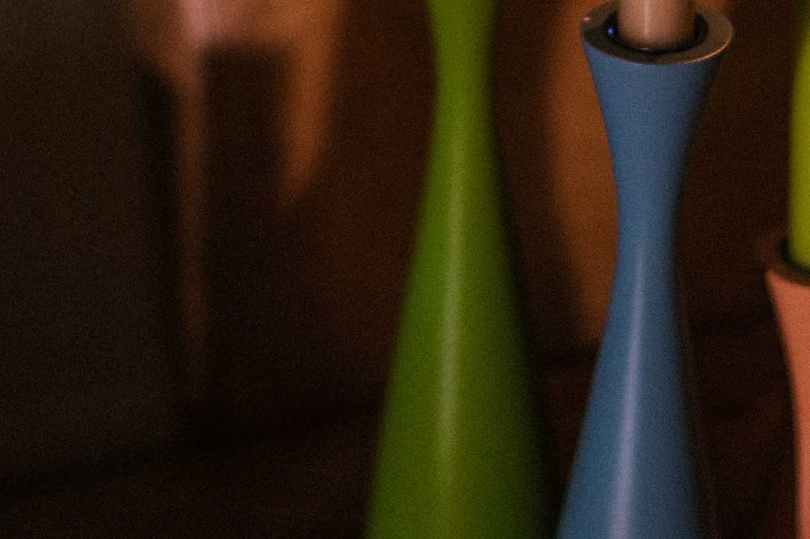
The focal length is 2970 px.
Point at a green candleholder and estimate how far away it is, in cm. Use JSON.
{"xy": [462, 338], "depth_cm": 84.2}
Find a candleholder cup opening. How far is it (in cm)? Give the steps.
Position in the image: (624, 49)
Edge pixels: (582, 34), (729, 40)
Span in pixels = sqrt((729 - 582)^2 + (40 - 34)^2) = 147 px
True span: about 3.7 cm
Distance from the camera = focal length * true span / span in pixels = 2970 * 3.7 / 147 = 74.8 cm
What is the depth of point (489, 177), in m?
0.835
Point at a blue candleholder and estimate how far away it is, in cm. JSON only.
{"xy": [637, 517], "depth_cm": 77.8}
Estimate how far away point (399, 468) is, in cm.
85.8
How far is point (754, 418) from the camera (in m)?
0.986
